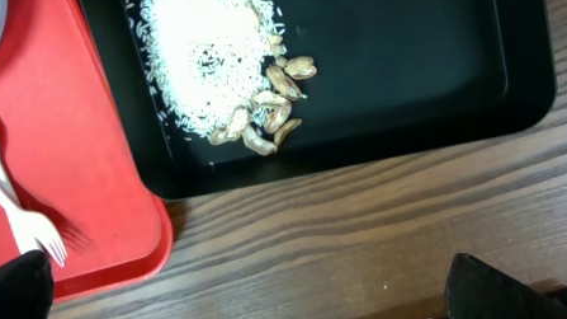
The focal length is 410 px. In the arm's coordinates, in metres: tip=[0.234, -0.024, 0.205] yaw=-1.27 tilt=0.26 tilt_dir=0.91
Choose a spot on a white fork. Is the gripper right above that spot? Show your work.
White fork: at (37, 223)
Where the gripper would land: (294, 108)
Gap right in the picture ≈ -0.219 m
Gap up in the picture ≈ -0.109 m
Picture right, in the arm's axes = (cos(yaw), sin(yaw)) = (cos(-1.27), sin(-1.27)) = (0.296, -0.955)
Picture up, in the arm's axes = (-sin(yaw), cos(yaw)) = (0.955, 0.296)
Move = gap right × picture right + gap up × picture up = -0.219 × (0.296, -0.955) + (-0.109) × (0.955, 0.296) = (-0.169, 0.177) m
New position = tip + move = (0.234, -0.024) + (-0.169, 0.177) = (0.065, 0.153) m
Length of the move = √((-0.169)² + 0.177²) = 0.245 m
Lined up (within 0.02 m)? 0.245 ≥ 0.02, so no
